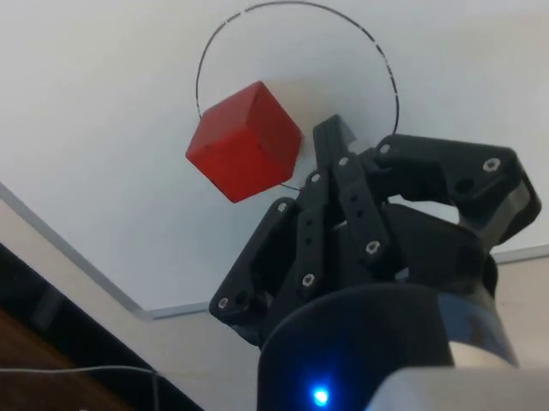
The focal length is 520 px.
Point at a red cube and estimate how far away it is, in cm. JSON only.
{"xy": [246, 140], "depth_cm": 30.4}
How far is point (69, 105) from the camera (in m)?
0.373
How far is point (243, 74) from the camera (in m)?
0.330
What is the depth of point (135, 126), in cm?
37.7
